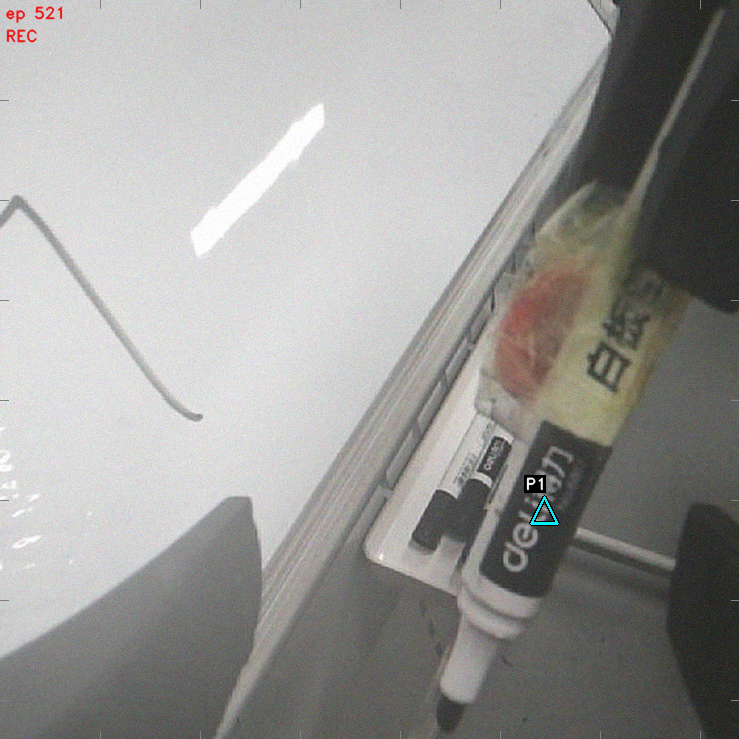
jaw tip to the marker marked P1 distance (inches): 0.9
